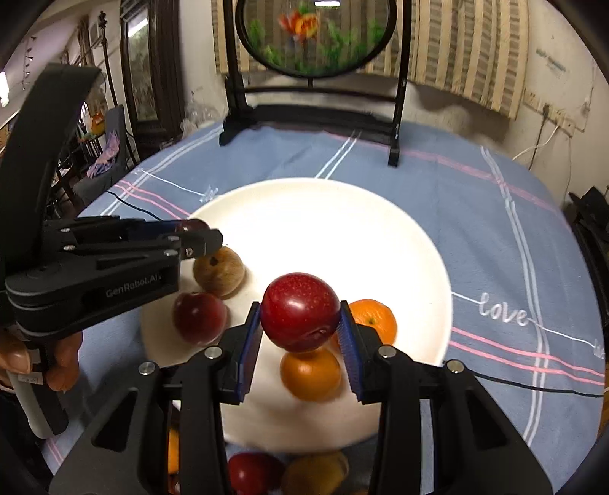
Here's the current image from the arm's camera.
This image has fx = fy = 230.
<question>Is the red apple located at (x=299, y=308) less than 8 cm in width? Yes or no?</question>
<answer>yes</answer>
<question>Direction check: does moving the white plate located at (x=339, y=232) to the brown fruit located at (x=219, y=272) mean going left or right in the image?</question>
<answer>left</answer>
<question>Vertical direction only, in the image: which way is the white plate located at (x=339, y=232) from the red apple, up or down?</question>
<answer>up</answer>
<question>With the camera as the reference point, is the red apple closer or farther than the white plate located at (x=339, y=232)?</question>
<answer>closer</answer>
<question>Along the camera's axes, how far is it from the red apple located at (x=299, y=308) to the brown fruit located at (x=219, y=272) in each of left/right, up/down and forward/back?</question>
<answer>6 cm left, 1 cm up, 8 cm forward</answer>
